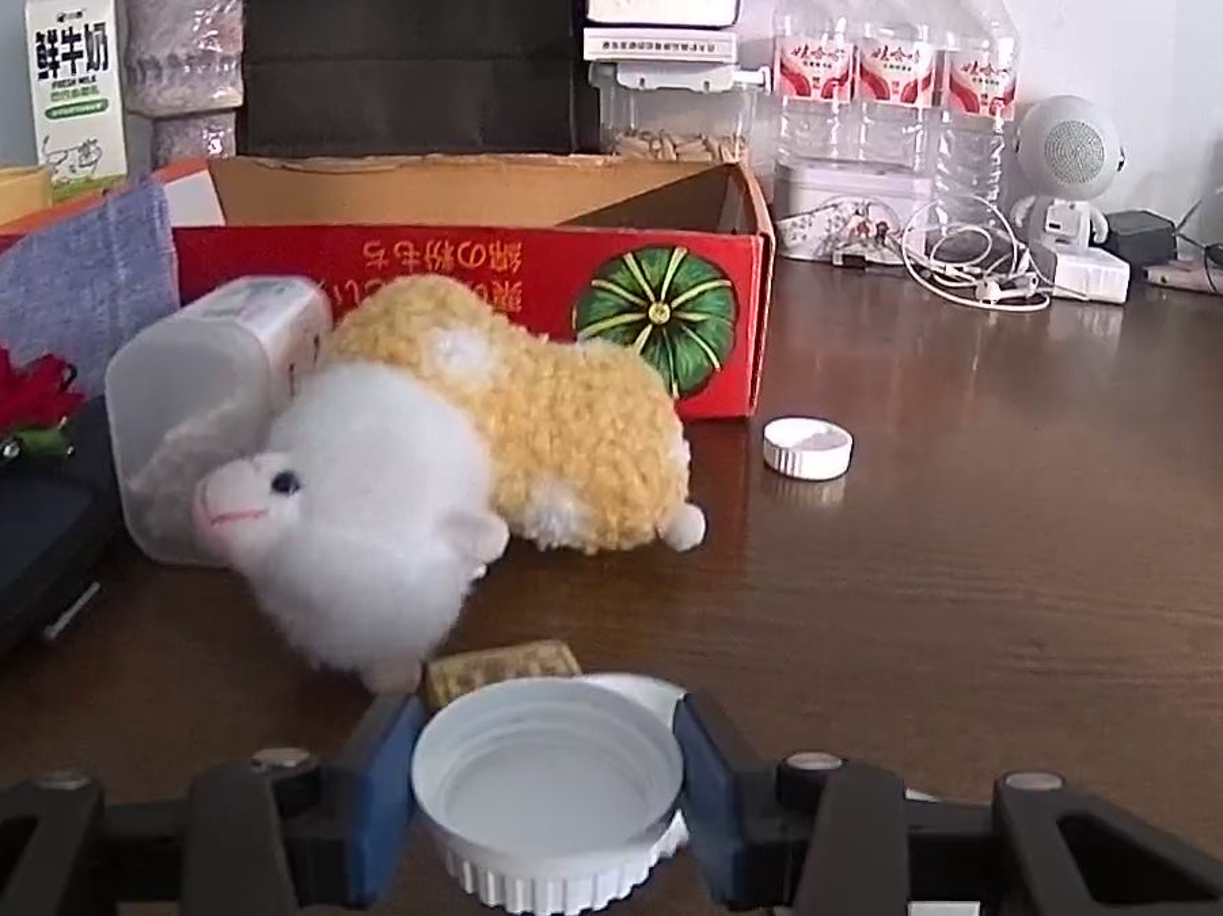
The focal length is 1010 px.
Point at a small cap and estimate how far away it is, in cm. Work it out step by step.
Position in the image: (808, 447)
Edge pixels: (762, 449), (853, 449)
Span in the image = 853 - 762 = 91 px
Physical span ≈ 3.1 cm
Depth = focal length * physical span / span in the image = 1010 * 3.1 / 91 = 34.4 cm
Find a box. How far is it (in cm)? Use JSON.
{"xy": [512, 259], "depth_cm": 35.6}
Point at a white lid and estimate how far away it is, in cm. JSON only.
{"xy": [547, 790], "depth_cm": 13.1}
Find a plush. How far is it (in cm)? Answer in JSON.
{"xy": [439, 451], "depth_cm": 22.8}
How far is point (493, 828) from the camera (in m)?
0.127
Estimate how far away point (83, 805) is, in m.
0.082
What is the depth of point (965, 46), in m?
0.657
